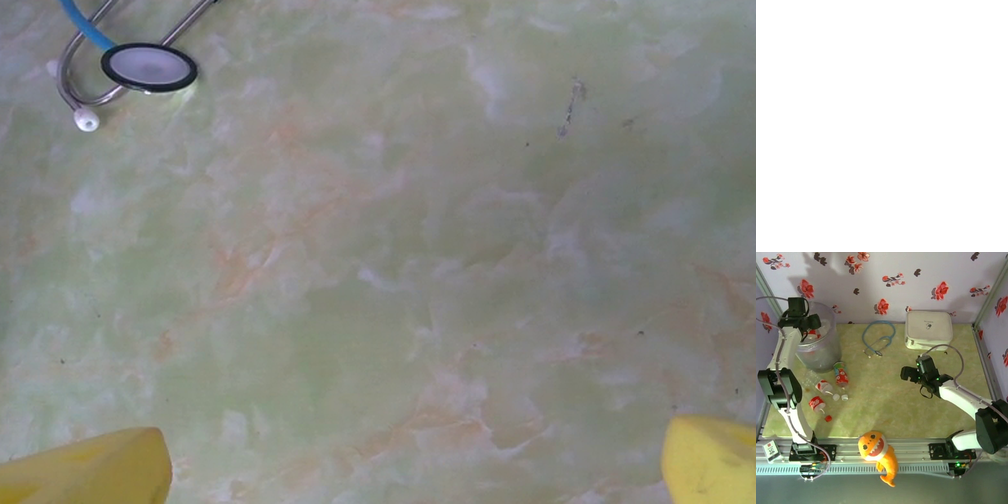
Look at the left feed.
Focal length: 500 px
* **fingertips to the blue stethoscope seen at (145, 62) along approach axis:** 21.5cm
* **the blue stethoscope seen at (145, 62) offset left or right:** left 14.1cm
